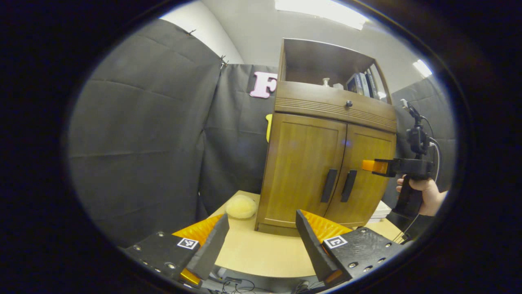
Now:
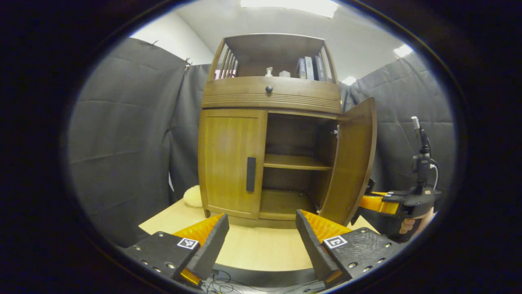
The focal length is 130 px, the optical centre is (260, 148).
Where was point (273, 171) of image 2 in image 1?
hidden
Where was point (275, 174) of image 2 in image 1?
hidden
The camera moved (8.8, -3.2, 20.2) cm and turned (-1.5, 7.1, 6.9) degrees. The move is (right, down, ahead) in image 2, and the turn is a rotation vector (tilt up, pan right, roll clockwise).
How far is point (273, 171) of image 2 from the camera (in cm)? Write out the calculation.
Same point in image 1: hidden, so can't triangulate
Depth ~ 90.6 cm
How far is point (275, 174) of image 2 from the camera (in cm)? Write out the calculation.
Same point in image 1: hidden, so can't triangulate
Depth ~ 90.7 cm
